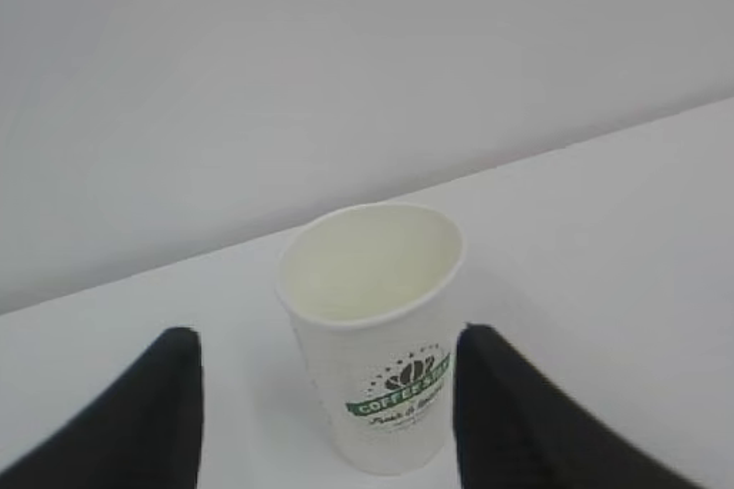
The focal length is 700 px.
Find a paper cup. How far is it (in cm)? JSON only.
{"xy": [366, 273], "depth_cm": 36.9}
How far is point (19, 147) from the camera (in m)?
0.479
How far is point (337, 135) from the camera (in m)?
0.551
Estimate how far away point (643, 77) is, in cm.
61.8
